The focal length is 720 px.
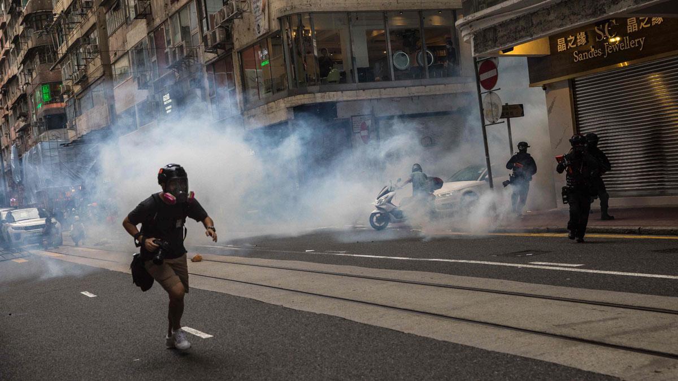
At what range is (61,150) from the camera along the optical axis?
1401 inches

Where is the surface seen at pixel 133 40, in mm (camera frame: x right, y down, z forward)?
(-11928, -8729, 42031)

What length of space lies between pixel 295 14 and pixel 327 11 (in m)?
1.18

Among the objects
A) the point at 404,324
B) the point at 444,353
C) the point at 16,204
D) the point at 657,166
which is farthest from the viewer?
the point at 16,204

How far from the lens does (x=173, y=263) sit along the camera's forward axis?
6.45m

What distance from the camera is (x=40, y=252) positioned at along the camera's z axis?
24.1 meters

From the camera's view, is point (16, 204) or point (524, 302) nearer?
point (524, 302)

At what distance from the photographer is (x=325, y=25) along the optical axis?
26141mm

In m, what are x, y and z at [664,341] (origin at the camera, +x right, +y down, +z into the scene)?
(2.30, 1.07, 5.12)

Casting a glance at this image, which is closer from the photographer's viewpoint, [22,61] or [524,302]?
[524,302]

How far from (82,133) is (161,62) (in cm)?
2088

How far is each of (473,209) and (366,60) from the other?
40.6 ft

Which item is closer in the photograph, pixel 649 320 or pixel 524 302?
pixel 649 320

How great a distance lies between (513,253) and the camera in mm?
10562

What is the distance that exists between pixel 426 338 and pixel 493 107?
404 inches

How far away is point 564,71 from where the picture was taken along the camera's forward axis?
16609 mm

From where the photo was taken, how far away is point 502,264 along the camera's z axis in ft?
31.4

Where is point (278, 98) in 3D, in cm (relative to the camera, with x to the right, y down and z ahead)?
(-229, -348, 2734)

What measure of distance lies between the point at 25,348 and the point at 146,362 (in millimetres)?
1927

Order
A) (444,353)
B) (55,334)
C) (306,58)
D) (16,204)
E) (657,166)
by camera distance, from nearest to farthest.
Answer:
(444,353) → (55,334) → (657,166) → (306,58) → (16,204)

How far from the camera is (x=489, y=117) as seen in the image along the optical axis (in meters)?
15.6

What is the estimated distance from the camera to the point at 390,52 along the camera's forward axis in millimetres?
26703

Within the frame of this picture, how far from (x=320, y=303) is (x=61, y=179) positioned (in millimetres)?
30644
